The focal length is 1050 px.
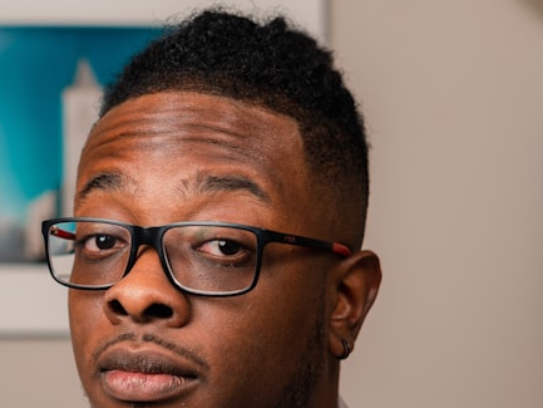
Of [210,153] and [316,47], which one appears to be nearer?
[210,153]

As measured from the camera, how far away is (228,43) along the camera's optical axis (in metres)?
1.27

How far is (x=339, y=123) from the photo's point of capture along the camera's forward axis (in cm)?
130

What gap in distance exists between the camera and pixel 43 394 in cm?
202

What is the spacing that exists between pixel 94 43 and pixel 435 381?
3.11 ft

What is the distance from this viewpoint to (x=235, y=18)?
1339 millimetres

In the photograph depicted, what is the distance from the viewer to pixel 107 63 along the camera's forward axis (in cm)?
205

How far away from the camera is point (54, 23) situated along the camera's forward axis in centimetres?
204

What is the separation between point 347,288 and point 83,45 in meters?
1.00

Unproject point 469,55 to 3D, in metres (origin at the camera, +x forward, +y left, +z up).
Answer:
(2.16, -0.39, 0.29)

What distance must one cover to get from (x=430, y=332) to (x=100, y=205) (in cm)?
110

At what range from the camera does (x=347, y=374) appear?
2.09 meters

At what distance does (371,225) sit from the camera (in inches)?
82.8

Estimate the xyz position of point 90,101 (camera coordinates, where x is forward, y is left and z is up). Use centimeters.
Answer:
(205, 35, 20)

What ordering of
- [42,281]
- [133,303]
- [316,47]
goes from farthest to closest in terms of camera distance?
[42,281], [316,47], [133,303]

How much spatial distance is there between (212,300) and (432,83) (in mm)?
1152

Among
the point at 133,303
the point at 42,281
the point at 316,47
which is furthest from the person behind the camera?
the point at 42,281

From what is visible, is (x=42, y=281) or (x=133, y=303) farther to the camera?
(x=42, y=281)

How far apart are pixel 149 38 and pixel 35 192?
38 centimetres

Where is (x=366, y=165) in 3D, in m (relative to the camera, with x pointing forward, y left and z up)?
(1.36, -0.12, 0.05)

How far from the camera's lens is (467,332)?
6.96 feet

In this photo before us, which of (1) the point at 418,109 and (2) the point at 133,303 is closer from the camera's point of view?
(2) the point at 133,303

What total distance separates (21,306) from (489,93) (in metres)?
1.02
